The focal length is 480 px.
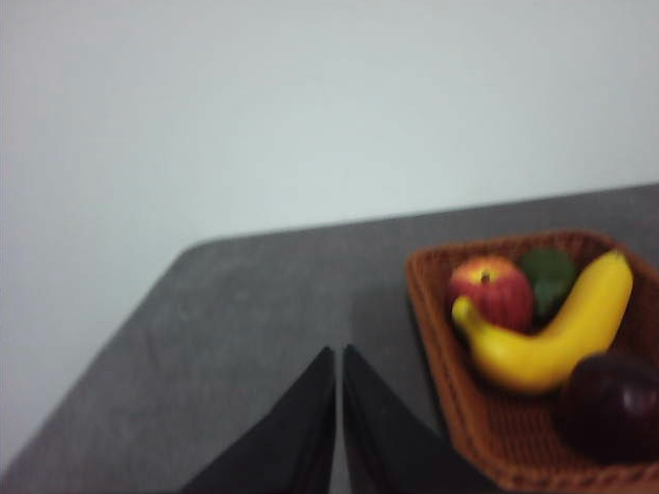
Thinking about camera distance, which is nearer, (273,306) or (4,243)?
(273,306)

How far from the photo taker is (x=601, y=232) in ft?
1.948

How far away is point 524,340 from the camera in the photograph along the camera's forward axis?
12.66 inches

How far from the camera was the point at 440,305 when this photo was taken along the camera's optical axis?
16.59 inches

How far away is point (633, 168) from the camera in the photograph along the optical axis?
0.724 metres

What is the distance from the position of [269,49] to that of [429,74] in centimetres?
22.1

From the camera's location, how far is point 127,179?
2.332 ft

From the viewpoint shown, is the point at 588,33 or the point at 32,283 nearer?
the point at 588,33

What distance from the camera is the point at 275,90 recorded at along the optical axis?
66.2cm

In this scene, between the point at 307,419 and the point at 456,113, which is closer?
the point at 307,419

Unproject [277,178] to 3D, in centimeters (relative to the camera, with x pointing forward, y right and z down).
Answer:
(71.4, -7.8, -10.2)

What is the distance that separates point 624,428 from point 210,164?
0.600m

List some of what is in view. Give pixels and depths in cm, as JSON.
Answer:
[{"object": "basket", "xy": [458, 414], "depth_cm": 27.0}, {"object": "plum", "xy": [614, 408], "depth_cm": 26.3}]

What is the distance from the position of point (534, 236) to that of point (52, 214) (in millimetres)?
672

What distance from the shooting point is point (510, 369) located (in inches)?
12.22

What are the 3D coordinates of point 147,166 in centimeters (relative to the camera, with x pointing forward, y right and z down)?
(70.3, -26.5, -11.8)

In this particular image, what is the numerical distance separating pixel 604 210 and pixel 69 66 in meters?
0.751

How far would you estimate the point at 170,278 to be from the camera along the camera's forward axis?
26.10 inches
